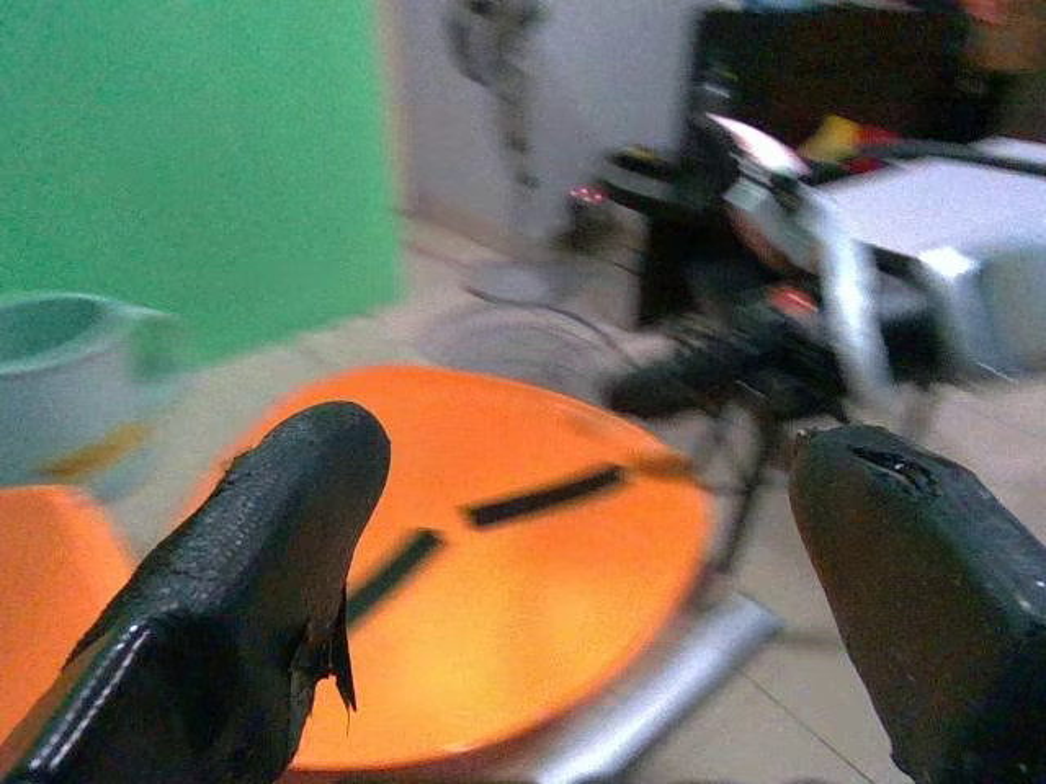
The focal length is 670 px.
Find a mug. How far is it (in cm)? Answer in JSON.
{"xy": [92, 363], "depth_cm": 29.3}
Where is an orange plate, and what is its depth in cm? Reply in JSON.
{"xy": [531, 608], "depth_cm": 27.1}
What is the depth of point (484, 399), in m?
0.374
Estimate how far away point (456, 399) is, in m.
0.373
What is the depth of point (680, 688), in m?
0.252
